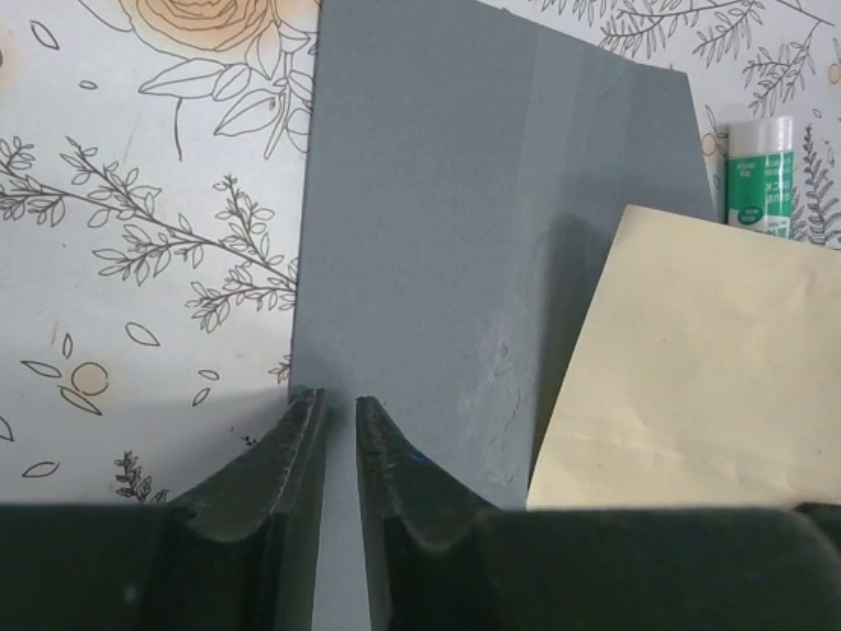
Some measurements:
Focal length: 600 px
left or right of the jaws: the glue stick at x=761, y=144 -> In this image, the glue stick at x=761, y=144 sits on the gripper's right.
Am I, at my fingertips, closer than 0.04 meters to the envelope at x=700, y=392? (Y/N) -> N.
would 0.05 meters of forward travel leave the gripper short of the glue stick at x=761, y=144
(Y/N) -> Y.
